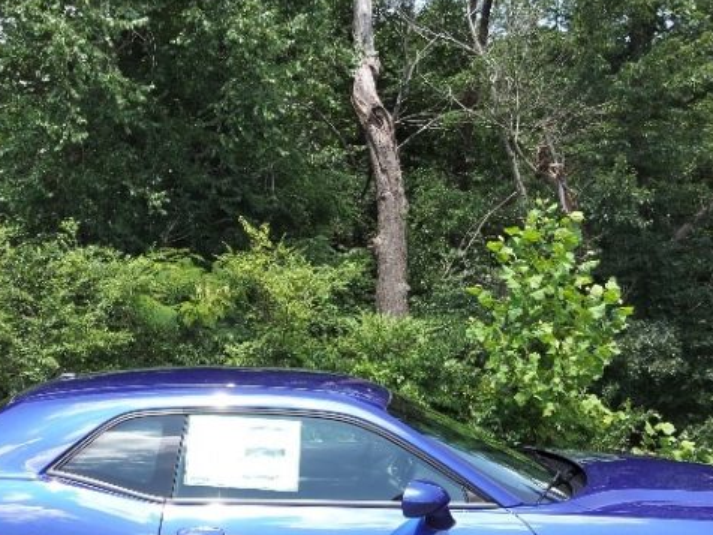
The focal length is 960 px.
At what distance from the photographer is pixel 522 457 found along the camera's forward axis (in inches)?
161

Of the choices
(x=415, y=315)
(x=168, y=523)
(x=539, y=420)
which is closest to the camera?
(x=168, y=523)

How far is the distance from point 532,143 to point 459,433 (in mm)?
10786

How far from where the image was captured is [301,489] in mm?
3388

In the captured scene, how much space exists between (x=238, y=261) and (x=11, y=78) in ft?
13.9

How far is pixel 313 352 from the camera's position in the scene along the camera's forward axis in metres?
7.78

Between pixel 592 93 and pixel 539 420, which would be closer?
pixel 539 420

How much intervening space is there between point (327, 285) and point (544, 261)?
2.04 metres

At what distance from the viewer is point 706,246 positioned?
1554 centimetres

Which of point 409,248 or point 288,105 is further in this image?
point 409,248

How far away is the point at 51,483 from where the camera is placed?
10.9 ft

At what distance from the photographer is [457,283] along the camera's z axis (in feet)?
44.7

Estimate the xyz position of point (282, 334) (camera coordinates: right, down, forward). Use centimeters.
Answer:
(-61, 55, 784)

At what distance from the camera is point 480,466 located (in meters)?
3.59

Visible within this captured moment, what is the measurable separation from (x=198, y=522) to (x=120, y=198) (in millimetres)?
7764

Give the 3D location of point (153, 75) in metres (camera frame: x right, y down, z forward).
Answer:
(-2.33, -2.20, 10.93)

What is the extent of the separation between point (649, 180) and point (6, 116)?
9.02 m

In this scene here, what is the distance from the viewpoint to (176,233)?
11379 mm

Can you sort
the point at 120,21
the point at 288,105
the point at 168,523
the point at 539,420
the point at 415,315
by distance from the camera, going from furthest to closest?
1. the point at 415,315
2. the point at 288,105
3. the point at 120,21
4. the point at 539,420
5. the point at 168,523

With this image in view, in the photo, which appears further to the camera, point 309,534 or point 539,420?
point 539,420

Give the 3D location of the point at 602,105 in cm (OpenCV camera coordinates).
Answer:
(332, -220, 1353)

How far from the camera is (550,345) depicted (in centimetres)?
670

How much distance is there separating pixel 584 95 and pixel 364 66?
3.43 metres
